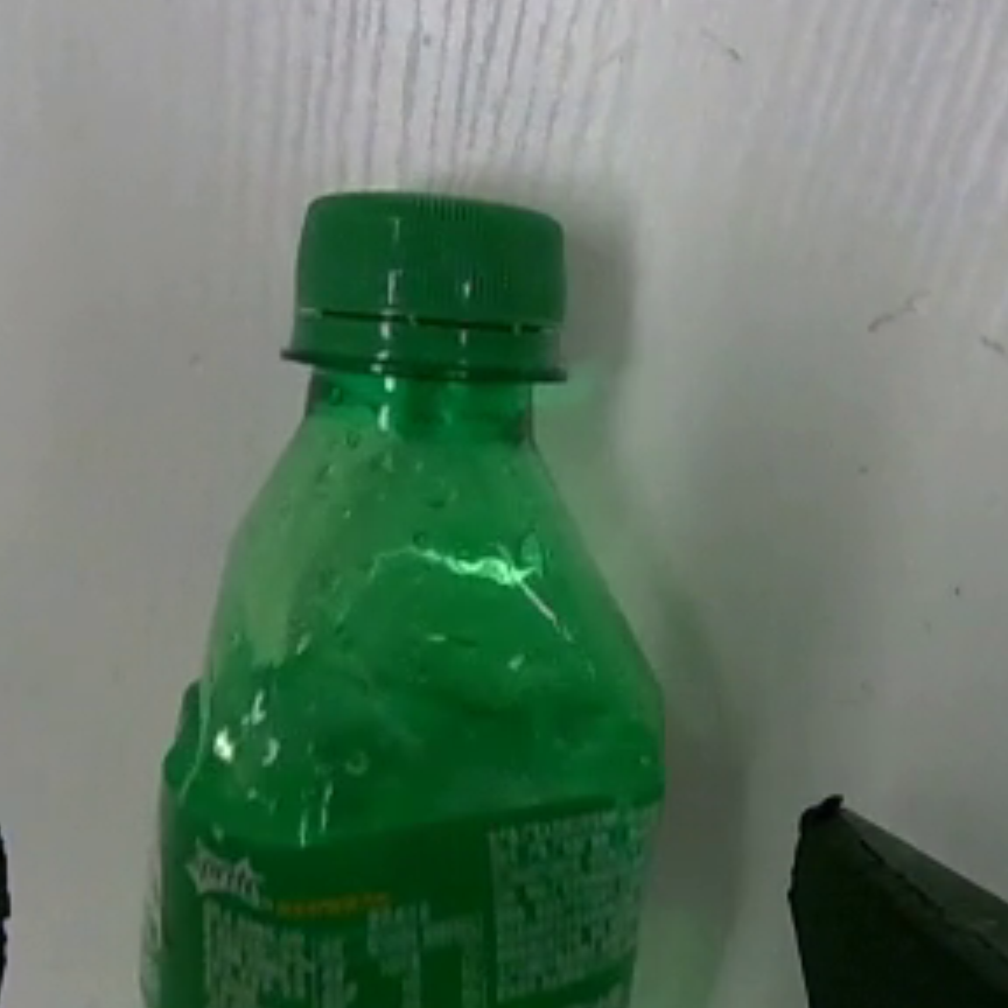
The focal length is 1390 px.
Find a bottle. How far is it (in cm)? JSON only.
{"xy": [414, 775], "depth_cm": 14.4}
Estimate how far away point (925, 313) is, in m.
0.16
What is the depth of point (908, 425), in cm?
16.2
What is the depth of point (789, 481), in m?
0.17
